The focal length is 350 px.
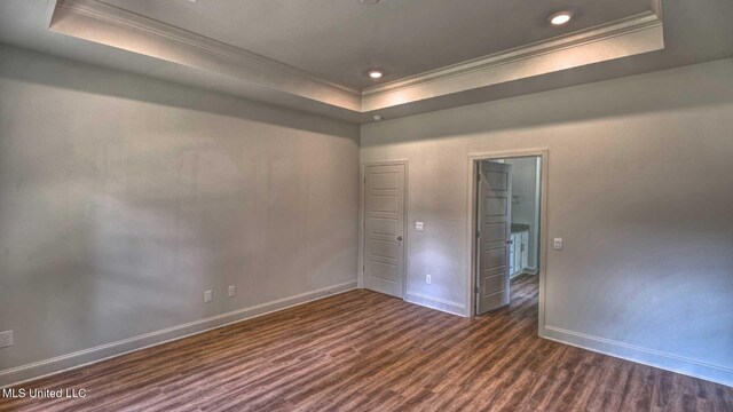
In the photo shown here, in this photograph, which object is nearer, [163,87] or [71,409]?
[71,409]

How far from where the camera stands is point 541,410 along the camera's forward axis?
2.66m

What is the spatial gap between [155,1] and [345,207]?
3646mm

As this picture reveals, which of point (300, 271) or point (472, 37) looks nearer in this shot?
point (472, 37)

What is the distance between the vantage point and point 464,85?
3961 millimetres

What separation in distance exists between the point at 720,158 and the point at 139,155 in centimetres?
534

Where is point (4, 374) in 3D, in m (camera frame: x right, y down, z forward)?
(-2.92, 1.36, 2.83)

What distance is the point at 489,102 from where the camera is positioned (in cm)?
440

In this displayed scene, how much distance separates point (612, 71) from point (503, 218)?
7.49 ft

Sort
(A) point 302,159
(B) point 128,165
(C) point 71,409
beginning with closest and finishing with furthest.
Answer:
(C) point 71,409 < (B) point 128,165 < (A) point 302,159

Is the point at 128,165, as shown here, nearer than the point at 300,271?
Yes

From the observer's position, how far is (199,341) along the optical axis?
380 centimetres

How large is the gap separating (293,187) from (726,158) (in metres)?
4.53

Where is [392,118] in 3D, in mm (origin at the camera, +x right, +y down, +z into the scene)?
(395, -1343, 5383)

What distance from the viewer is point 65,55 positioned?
9.94ft

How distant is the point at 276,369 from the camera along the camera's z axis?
3.23 m

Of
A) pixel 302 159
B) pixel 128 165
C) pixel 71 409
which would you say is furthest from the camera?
pixel 302 159

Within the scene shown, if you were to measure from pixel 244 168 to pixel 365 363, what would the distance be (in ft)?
8.80

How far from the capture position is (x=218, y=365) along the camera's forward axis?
3.27 metres

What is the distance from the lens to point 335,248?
5.55 metres

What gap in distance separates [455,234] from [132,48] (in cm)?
403

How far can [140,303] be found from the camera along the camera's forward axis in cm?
357

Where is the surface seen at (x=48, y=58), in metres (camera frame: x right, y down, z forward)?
(-2.72, -1.26, 3.01)
